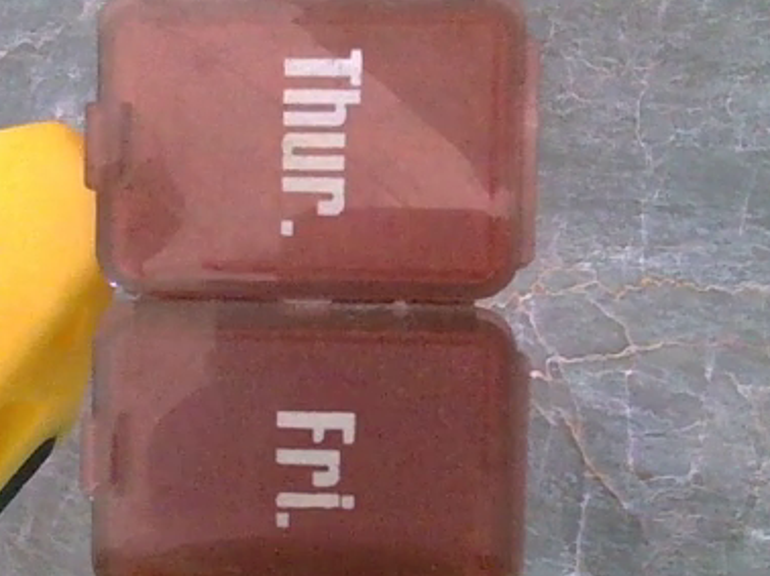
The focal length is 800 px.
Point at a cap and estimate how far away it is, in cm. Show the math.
Location: (296, 139)
Edges: (88, 142), (534, 142)
Size in the image = 534 - 88 = 446 px
Physical size ≈ 4.0 cm
Distance from the camera = focal length * physical size / size in the image = 800 * 4.0 / 446 = 7.2 cm
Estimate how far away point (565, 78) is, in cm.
20.3
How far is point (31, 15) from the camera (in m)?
0.312
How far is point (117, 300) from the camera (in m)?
0.074
